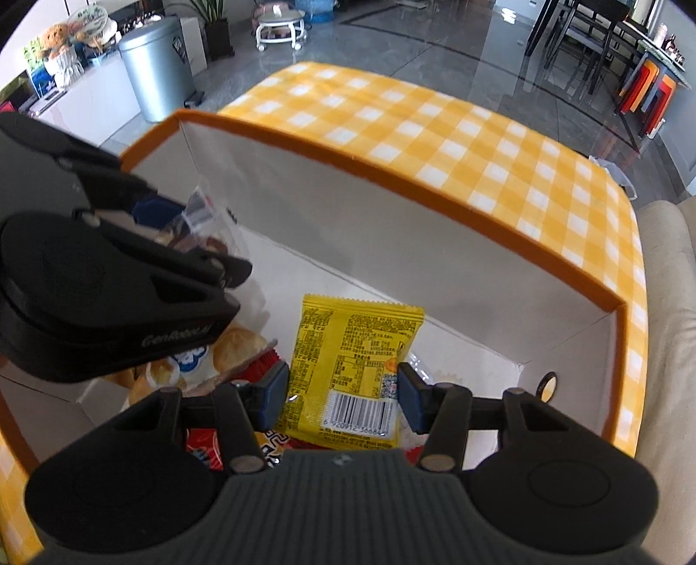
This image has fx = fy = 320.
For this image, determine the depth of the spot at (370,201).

16.2 centimeters

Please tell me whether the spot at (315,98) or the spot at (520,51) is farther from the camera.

the spot at (520,51)

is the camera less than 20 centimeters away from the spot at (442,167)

no

